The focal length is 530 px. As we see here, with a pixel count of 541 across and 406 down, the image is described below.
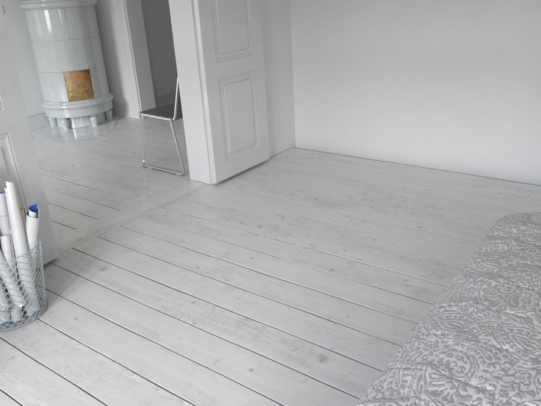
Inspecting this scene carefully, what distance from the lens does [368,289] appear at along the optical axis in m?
2.55

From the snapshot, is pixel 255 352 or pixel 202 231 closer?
pixel 255 352

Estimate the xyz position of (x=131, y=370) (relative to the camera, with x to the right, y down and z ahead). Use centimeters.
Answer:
(-55, 66, 212)

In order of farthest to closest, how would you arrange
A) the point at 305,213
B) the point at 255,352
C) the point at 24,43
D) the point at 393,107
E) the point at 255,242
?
the point at 24,43
the point at 393,107
the point at 305,213
the point at 255,242
the point at 255,352

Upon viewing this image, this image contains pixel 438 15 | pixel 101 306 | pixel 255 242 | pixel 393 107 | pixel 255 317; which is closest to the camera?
pixel 255 317

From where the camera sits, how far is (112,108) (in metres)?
6.42

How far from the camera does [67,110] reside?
18.9 ft

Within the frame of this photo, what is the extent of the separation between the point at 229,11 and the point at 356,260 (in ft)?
6.64

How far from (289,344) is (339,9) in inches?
113

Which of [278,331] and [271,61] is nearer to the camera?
[278,331]

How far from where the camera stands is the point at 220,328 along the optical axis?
7.67 feet

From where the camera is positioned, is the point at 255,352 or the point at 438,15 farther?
the point at 438,15

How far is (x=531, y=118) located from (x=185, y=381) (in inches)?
113

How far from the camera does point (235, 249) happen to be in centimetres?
302

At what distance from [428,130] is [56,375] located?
10.0ft

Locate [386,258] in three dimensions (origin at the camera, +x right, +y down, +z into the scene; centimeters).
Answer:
(61, 29, 281)

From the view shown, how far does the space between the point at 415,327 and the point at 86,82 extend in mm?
4704

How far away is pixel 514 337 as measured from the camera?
1.21 metres

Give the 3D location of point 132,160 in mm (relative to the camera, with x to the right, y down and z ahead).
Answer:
(-1214, -376, 4706)

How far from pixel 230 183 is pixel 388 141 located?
1319 millimetres

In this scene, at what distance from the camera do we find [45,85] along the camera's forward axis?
5.72 metres

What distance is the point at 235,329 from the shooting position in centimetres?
232

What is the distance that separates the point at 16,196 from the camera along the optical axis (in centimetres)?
243
